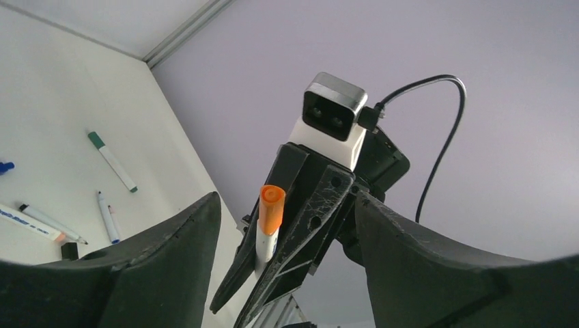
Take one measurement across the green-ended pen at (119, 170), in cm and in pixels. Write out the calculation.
Physical size ≈ 12.2 cm
Opposite edges: (90, 133), (135, 191)
Apparent size = √((135 − 90)² + (191 − 133)²) = 73 px
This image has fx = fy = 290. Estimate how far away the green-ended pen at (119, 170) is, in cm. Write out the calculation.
Distance from the camera = focal length × physical size ÷ apparent size = 290 × 12.2 ÷ 73 = 48.5 cm
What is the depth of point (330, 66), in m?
0.73
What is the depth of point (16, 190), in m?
0.35
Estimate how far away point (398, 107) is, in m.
0.70
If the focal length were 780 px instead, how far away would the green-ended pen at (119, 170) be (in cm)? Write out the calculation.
Distance from the camera = focal length × physical size ÷ apparent size = 780 × 12.2 ÷ 73 = 130.4 cm
